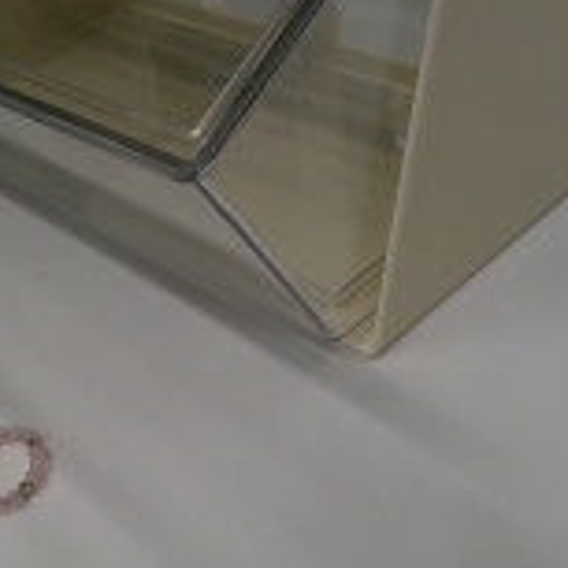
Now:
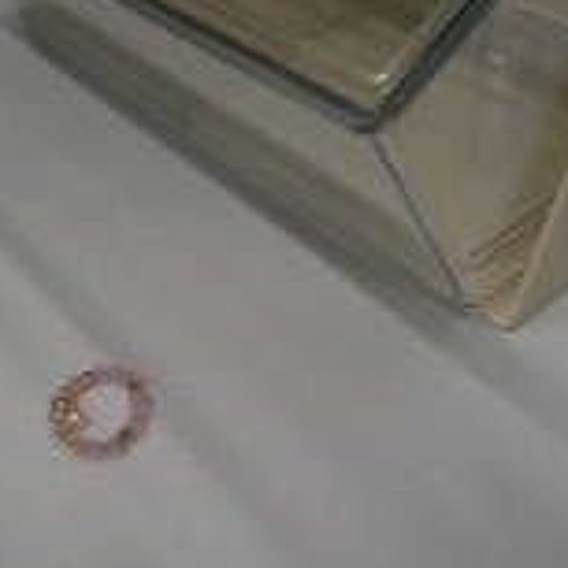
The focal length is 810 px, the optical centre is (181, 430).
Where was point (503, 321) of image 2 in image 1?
[368, 350]
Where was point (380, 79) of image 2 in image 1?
[196, 133]
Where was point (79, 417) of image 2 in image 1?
out of view
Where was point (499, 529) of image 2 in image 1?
[375, 535]
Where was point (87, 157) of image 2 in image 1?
out of view
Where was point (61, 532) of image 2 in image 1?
out of view
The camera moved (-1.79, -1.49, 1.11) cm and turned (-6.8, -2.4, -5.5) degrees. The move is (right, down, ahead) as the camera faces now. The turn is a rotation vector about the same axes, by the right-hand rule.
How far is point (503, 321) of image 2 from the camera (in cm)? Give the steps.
Same point in image 1: (368, 350)
Lens distortion: small
Corrected for the turn = (368, 350) rotated by (6.8, 2.4, 5.5) degrees = (420, 271)
Parallax in x = 420 − 503 = -83 px
Pixels from centre = 420 − 181 = 239 px
Depth = (focal length × move right − pixels from centre × move ahead) ÷ parallax = (810 × (-1.79) − 239 × 1.11) ÷ (-83) = (-1449.9 − 265.29) ÷ (-83) = -1715.19 ÷ (-83) = 20.7 cm
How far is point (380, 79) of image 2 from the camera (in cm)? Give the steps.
Same point in image 1: (196, 133)
Lens distortion: small
Corrected for the turn = (196, 133) rotated by (6.8, 2.4, 5.5) degrees = (266, 22)
Parallax in x = 266 − 380 = -114 px
Pixels from centre = 266 − 181 = 85 px
Depth = (focal length × move right − pixels from centre × move ahead) ÷ parallax = (810 × (-1.79) − 85 × 1.11) ÷ (-114) = (-1449.9 − 94.35) ÷ (-114) = -1544.25 ÷ (-114) = 13.5 cm
